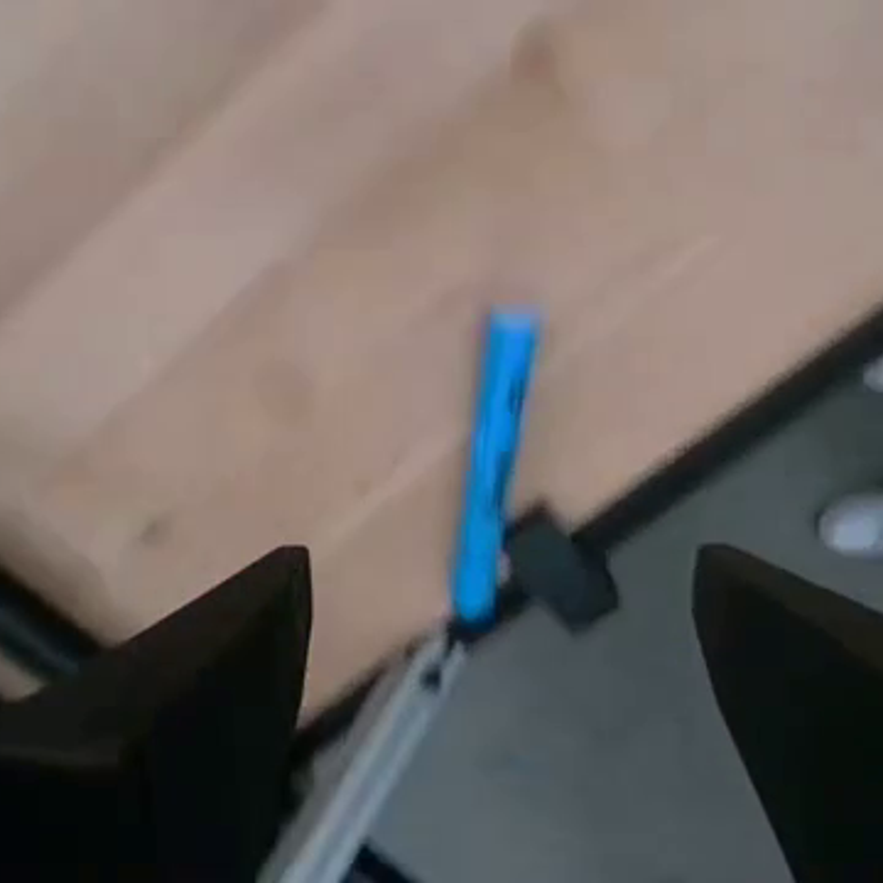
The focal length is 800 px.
* **measured fingertip distance to the light blue marker (centimetres):** 18.1
